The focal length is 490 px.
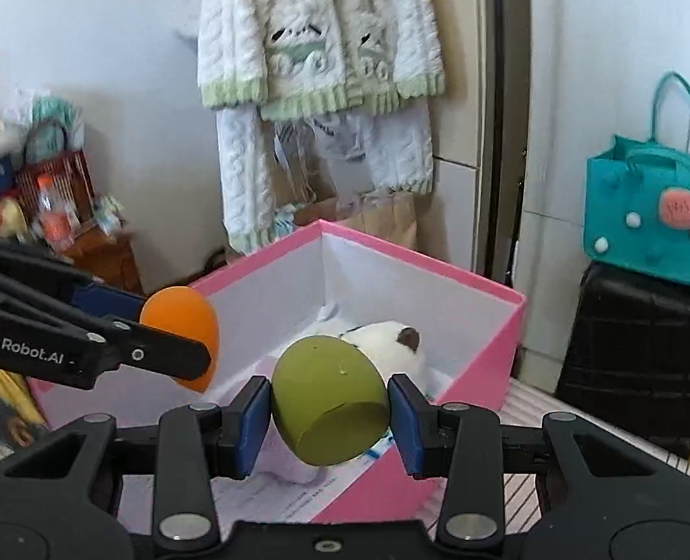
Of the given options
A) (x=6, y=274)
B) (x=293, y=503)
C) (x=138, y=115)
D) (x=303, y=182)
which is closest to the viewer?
(x=6, y=274)

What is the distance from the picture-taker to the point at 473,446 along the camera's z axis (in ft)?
0.28

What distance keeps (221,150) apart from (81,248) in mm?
388

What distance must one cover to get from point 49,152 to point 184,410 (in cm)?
124.2

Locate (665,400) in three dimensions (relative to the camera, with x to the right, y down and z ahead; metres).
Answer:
(0.592, 0.220, 0.733)

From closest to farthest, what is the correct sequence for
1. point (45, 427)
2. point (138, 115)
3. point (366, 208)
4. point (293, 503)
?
point (293, 503), point (45, 427), point (366, 208), point (138, 115)

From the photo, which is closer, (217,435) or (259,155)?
(217,435)

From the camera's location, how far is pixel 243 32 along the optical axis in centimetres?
77.6

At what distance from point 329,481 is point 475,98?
3.324 ft

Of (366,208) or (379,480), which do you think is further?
(366,208)

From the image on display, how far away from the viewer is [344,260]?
42.3cm

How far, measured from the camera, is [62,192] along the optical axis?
98.7cm

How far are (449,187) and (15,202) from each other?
3.637 ft

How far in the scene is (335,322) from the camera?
458 mm

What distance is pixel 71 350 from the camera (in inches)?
5.35

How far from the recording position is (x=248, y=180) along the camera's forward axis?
0.97 m

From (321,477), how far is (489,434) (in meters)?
0.25

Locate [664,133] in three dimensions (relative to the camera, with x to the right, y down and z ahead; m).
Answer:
(0.605, -0.276, 0.742)

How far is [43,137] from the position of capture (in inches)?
40.06

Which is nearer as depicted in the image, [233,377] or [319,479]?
[319,479]

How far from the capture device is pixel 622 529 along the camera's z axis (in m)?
0.06

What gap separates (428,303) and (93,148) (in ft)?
3.97

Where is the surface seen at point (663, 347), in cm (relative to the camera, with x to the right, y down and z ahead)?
(55.0, 11.6, 70.2)
